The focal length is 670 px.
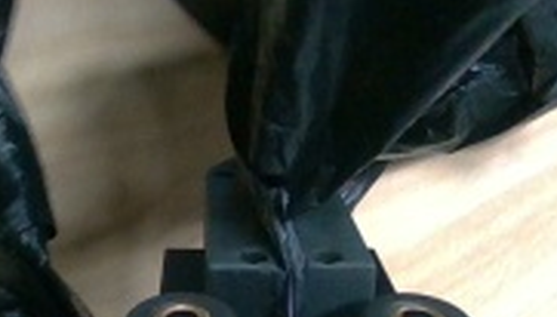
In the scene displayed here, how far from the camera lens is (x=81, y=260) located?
138 mm

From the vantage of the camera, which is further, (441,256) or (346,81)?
(441,256)

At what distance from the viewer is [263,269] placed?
8.1 cm

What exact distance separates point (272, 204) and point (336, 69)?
0.020m

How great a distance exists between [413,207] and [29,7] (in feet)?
0.403

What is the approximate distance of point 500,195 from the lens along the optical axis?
0.227 m

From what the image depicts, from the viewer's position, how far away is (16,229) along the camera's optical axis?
8.6 centimetres

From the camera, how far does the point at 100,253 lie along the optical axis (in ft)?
0.463

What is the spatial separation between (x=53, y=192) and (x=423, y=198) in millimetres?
112

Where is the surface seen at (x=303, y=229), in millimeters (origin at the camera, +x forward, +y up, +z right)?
(89, -9, 3)

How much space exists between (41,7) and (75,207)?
0.210 ft

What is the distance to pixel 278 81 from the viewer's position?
0.082 meters

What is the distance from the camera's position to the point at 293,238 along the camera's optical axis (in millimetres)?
87

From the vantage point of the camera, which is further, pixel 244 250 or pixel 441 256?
pixel 441 256

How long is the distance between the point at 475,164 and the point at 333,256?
158mm

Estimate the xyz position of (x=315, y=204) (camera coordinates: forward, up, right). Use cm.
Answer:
(9.3, -0.6, 0.5)

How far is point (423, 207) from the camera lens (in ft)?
0.671

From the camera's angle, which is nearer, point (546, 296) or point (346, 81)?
point (346, 81)

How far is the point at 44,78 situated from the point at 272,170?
0.096 m

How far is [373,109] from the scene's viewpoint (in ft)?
0.271

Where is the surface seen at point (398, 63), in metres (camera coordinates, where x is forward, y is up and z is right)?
(0.079, 0.011, 0.013)
